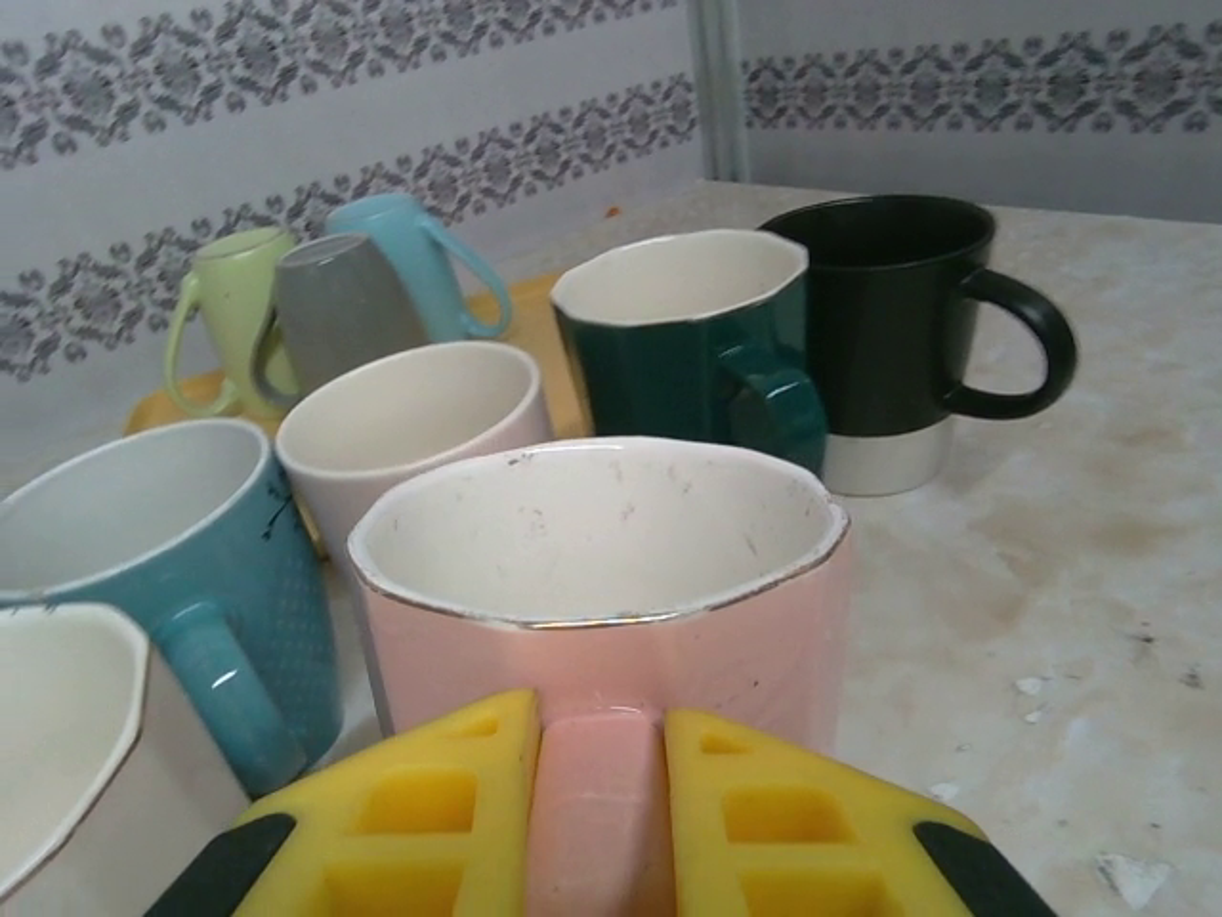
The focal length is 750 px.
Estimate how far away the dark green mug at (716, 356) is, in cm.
23.7
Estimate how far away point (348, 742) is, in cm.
25.2
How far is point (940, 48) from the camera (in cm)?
63.2
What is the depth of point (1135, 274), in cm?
43.7
